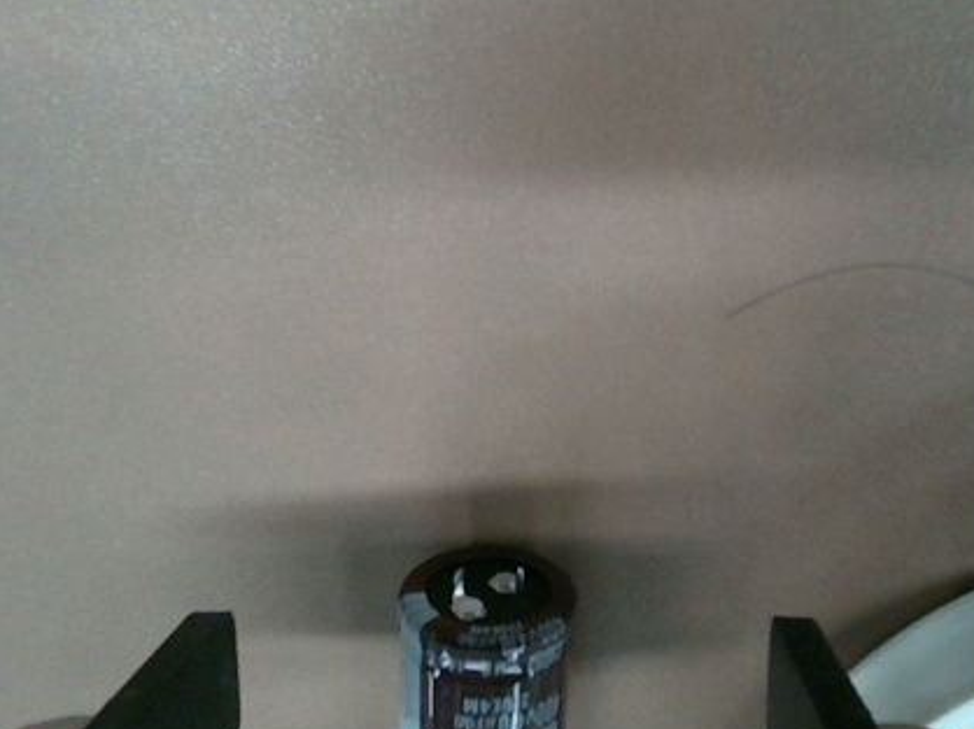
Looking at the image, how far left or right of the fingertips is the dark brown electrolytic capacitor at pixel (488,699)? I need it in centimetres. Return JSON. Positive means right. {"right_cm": -0.1}
